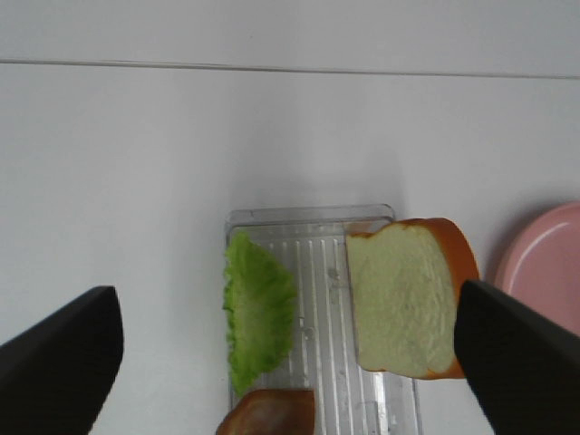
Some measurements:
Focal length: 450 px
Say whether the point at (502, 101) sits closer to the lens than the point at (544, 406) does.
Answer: No
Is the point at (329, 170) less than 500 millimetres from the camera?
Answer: Yes
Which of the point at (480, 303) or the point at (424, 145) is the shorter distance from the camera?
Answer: The point at (480, 303)
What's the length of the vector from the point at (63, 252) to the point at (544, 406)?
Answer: About 350 millimetres
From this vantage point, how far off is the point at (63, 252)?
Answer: About 354 millimetres
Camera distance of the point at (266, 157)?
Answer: About 398 millimetres
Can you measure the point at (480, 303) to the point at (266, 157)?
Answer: About 304 millimetres
